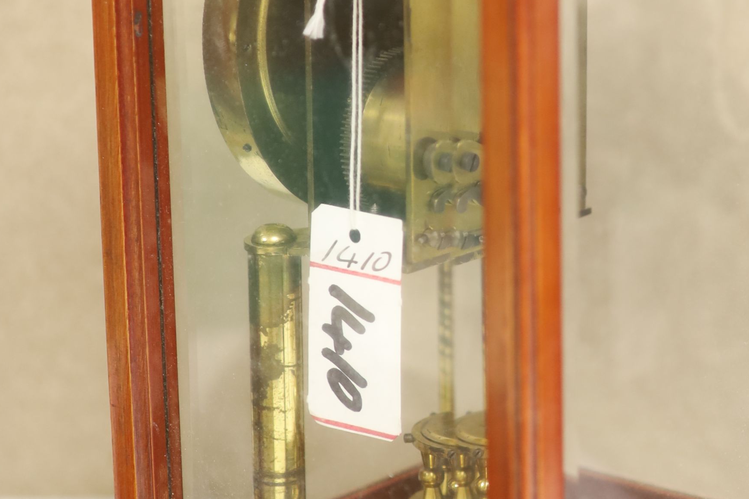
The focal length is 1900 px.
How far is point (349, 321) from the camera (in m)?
1.04
